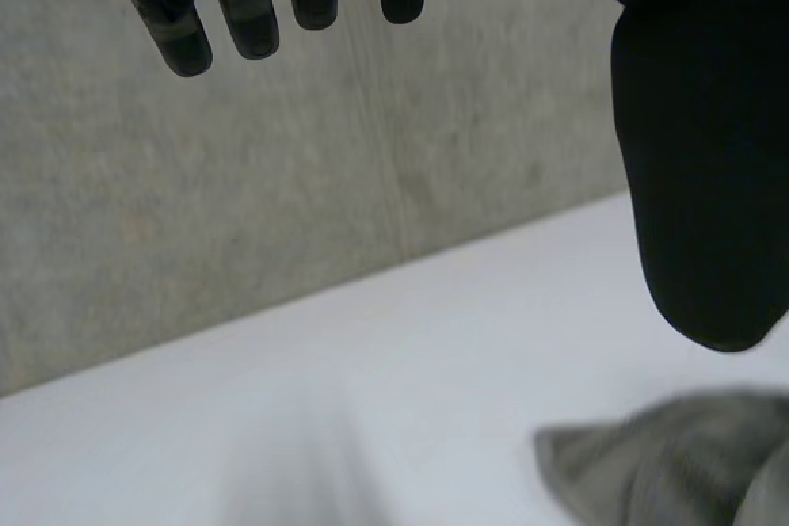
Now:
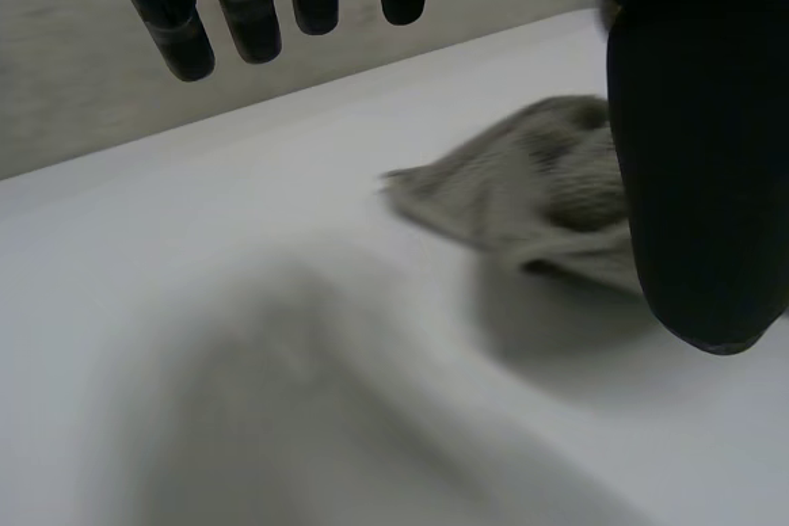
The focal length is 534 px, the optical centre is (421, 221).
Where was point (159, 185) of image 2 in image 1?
[344, 368]
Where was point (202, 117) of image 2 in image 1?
[380, 270]
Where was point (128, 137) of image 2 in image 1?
[320, 288]
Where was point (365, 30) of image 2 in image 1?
[529, 187]
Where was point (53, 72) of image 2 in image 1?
[271, 239]
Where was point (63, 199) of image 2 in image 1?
[271, 367]
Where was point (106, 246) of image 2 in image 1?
[303, 444]
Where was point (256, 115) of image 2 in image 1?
[426, 280]
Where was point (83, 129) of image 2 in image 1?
[287, 282]
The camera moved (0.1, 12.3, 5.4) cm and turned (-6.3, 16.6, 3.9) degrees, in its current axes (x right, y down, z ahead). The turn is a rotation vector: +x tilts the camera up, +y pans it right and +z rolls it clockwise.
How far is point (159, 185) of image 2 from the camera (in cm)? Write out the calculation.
In image 1: (344, 368)
Lens distortion: small
Corrected for the turn = (344, 368) rotated by (6.3, -16.6, -3.9) degrees = (188, 327)
Parallax in y = 327 - 185 = 142 px
Pixels from centre = 327 - 221 = 106 px
Depth = (focal length * move down - pixels from centre * move ahead) / parallax = (534 * 12.3 - 106 * 5.4) / 142 = (6568.2 - 572.4) / 142 = 5995.8 / 142 = 42.2 cm
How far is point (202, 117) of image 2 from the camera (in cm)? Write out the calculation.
In image 1: (380, 270)
Lens distortion: small
Corrected for the turn = (380, 270) rotated by (6.3, -16.6, -3.9) degrees = (218, 220)
Parallax in y = 220 - 117 = 103 px
Pixels from centre = 220 - 221 = -1 px
Depth = (focal length * move down - pixels from centre * move ahead) / parallax = (534 * 12.3 - (-1) * 5.4) / 103 = (6568.2 - (-5.4)) / 103 = 6573.6 / 103 = 63.8 cm
